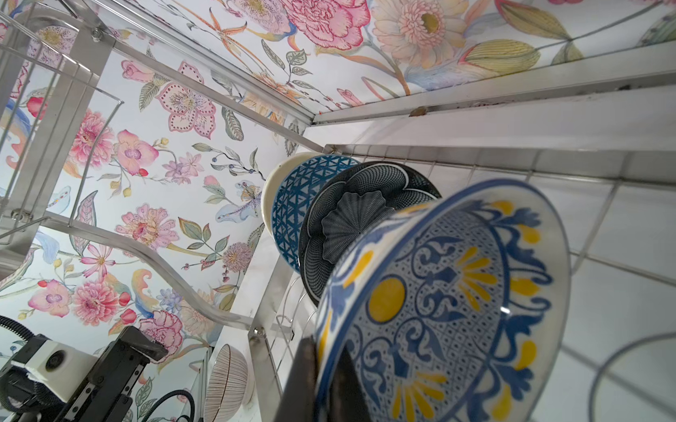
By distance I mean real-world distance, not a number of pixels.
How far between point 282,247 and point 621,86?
0.282 meters

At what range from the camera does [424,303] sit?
0.143 meters

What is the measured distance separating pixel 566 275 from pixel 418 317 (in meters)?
0.064

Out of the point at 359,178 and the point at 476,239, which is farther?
the point at 359,178

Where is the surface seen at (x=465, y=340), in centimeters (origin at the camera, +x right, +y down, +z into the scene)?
(6.2, 6.0, 14.2)

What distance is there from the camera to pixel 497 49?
0.864 ft

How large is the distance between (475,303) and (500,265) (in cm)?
2.3

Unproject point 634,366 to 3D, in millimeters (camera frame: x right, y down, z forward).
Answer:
(139, 68, 143)

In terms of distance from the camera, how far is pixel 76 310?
68.1 centimetres

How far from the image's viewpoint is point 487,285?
0.139 meters

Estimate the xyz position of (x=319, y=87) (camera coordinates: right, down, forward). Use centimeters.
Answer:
(-4.1, -25.0, 57.1)

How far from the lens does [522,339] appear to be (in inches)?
5.30

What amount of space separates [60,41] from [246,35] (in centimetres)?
45.4

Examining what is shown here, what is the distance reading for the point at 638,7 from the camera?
0.601 feet

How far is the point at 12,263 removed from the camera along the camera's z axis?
0.256m

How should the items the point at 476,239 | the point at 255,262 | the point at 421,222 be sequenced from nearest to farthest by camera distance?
the point at 421,222, the point at 476,239, the point at 255,262

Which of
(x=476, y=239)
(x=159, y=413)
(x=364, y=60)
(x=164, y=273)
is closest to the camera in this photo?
(x=476, y=239)

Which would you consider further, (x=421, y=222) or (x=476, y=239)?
(x=476, y=239)

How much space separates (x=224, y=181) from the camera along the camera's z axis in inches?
30.03

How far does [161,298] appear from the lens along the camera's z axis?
0.765 m

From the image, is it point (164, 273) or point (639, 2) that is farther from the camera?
point (164, 273)

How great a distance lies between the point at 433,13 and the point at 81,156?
2.625 ft

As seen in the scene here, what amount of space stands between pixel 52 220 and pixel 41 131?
0.088 metres
